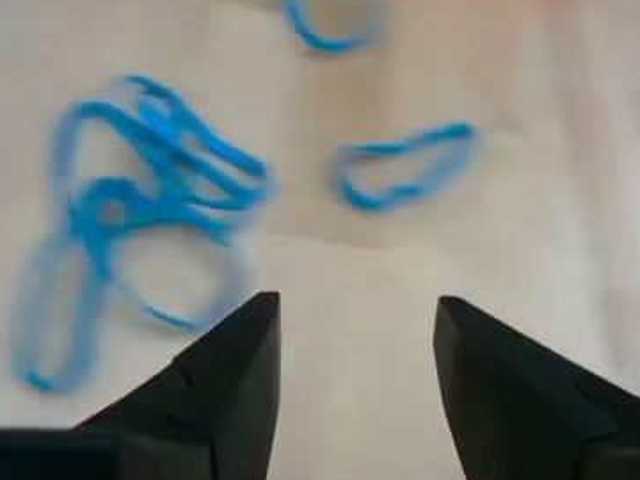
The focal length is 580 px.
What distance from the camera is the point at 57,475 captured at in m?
0.036

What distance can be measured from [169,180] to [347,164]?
0.080m

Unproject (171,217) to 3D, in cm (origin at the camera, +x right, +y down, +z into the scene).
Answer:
(-5.9, -0.9, 22.6)

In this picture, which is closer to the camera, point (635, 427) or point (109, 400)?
point (635, 427)

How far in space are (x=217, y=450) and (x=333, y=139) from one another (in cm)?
22.0

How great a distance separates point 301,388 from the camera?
207 mm

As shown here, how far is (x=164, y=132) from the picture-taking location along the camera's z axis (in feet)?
0.806

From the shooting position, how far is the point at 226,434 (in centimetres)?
6.4

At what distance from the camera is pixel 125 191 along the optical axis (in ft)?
0.746

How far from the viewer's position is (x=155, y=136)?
0.244 m

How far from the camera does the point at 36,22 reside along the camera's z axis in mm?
263

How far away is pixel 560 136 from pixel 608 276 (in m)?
0.084

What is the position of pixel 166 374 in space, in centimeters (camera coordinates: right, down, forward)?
(-1.9, 1.7, 7.2)

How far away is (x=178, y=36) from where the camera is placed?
27.9cm

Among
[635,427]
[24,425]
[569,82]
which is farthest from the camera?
[569,82]

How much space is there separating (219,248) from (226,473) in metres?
0.166

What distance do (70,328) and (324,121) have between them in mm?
146

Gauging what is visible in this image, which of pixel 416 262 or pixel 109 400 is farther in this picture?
pixel 416 262

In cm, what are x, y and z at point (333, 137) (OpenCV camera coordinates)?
(0.6, -4.8, 27.0)

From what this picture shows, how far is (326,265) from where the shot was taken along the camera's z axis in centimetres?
23.4

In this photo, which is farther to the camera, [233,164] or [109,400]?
[233,164]

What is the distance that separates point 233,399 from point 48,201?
0.183 metres

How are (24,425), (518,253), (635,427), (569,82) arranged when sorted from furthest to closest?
(569,82) → (518,253) → (24,425) → (635,427)
